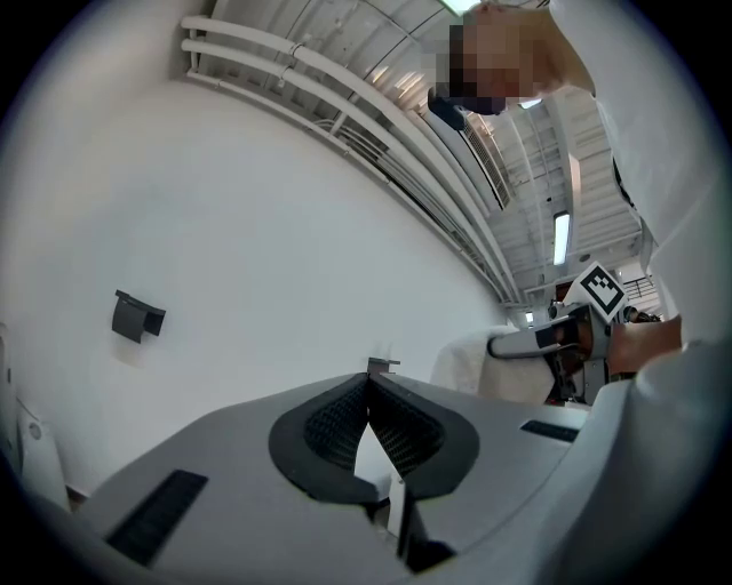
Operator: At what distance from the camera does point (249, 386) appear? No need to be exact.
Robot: 62 centimeters.
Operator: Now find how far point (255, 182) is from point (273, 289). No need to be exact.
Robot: 66 centimeters.
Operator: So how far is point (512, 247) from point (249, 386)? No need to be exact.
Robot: 410 centimeters.
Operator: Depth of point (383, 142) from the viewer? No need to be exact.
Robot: 116 centimeters.
